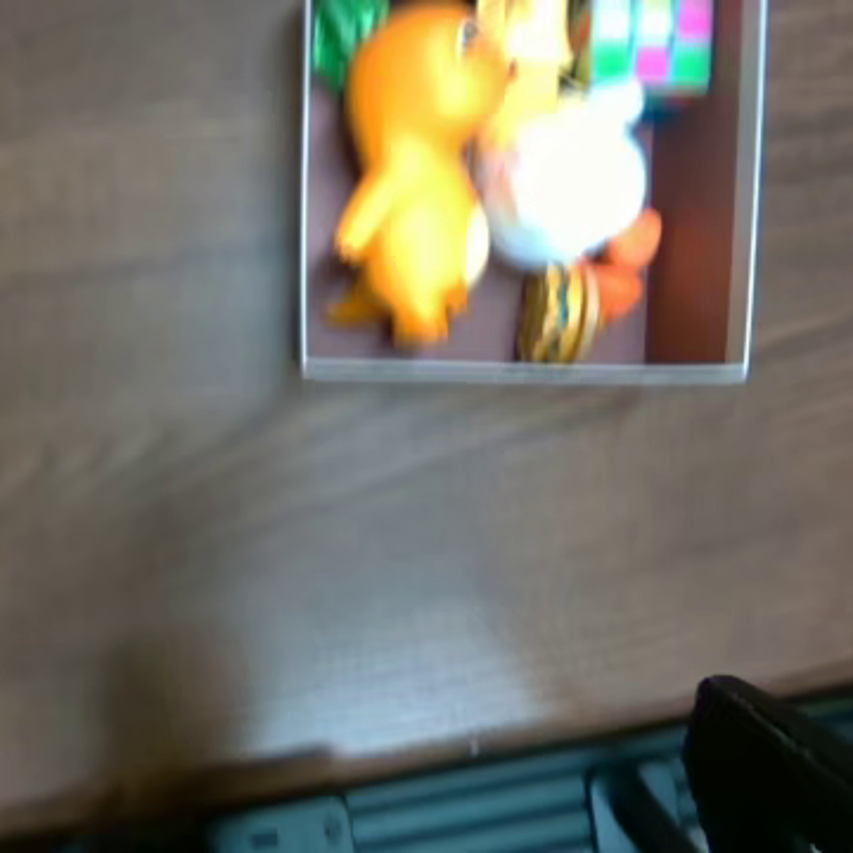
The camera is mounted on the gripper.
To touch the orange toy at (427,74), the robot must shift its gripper 4 centimeters right, 6 centimeters up and 27 centimeters forward.
